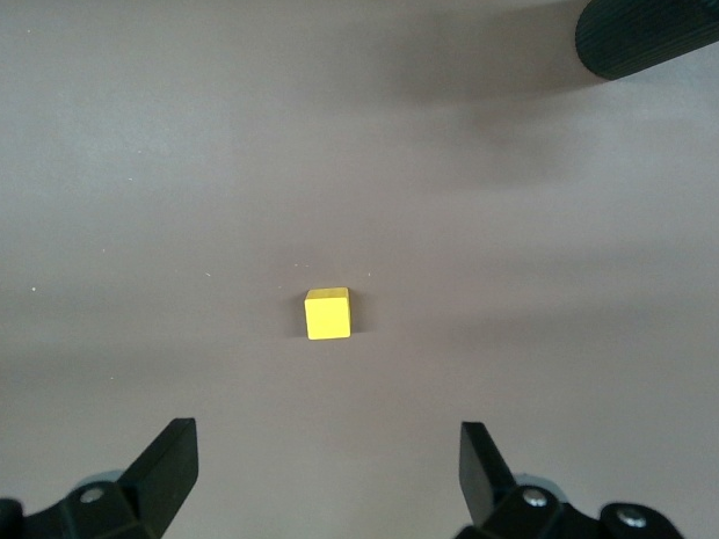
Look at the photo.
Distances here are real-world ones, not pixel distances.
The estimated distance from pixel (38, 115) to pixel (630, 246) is 732 millimeters.
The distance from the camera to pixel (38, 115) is 523 millimeters.
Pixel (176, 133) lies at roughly 528 millimeters from the camera.
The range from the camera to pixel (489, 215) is 548 millimeters.
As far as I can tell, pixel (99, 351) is 580 millimeters from the camera.
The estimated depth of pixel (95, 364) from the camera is 584 millimeters.
